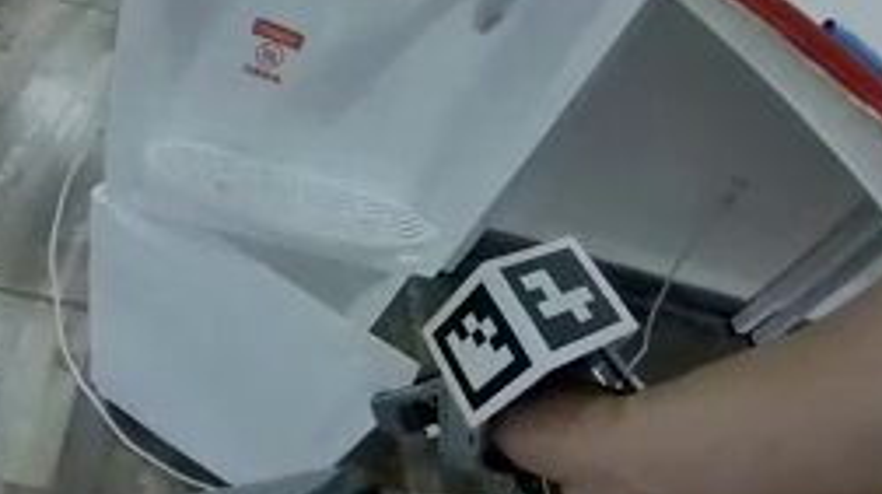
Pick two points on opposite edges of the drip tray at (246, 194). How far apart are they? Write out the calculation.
Real size ≈ 21.7 cm
Edges: (148, 164), (423, 246)
Size in the image = √((423 − 148)² + (246 − 164)²) = 287 px
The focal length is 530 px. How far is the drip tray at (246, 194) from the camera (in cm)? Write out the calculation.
Depth = focal length × real size ÷ size in the image = 530 × 21.7 ÷ 287 = 40.1 cm
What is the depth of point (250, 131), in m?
0.373
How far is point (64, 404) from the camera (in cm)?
61.5
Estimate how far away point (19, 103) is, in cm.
89.7
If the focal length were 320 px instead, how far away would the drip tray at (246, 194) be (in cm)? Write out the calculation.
Depth = focal length × real size ÷ size in the image = 320 × 21.7 ÷ 287 = 24.2 cm
